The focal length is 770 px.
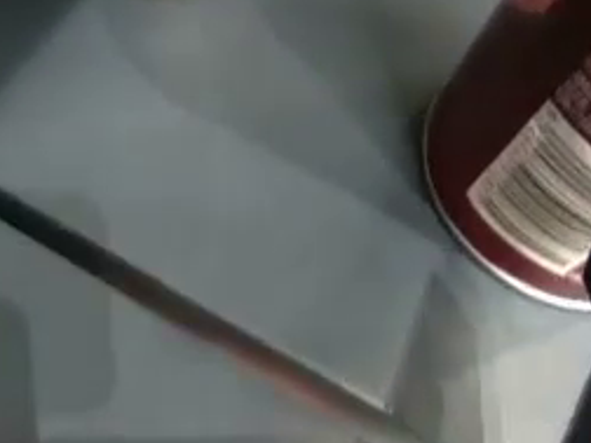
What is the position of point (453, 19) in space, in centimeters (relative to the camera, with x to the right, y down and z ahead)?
(3.7, -4.8, 19.4)

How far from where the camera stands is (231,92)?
0.577ft

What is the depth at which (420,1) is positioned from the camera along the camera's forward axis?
0.195 metres

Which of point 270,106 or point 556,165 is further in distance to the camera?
point 270,106

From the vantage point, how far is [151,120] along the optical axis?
170 millimetres

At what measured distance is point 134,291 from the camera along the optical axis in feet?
0.501

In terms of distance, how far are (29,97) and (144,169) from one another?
30mm

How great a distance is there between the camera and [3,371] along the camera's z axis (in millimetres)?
141

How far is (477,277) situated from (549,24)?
0.056 metres

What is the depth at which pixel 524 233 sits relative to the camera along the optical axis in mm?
154

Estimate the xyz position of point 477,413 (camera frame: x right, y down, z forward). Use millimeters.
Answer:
(36, 38, 153)

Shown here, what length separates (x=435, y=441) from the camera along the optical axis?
0.489ft

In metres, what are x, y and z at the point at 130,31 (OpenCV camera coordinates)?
(-0.038, -0.043, 0.179)

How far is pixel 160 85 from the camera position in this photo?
0.570 feet

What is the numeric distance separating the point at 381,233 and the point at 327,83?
0.126 feet

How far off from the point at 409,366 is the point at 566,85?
0.060 meters

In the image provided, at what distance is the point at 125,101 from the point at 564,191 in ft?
0.302

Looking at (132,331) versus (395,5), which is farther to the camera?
(395,5)

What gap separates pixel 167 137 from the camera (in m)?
0.169

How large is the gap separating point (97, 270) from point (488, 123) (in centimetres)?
8.1

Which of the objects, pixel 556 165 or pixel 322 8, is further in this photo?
pixel 322 8
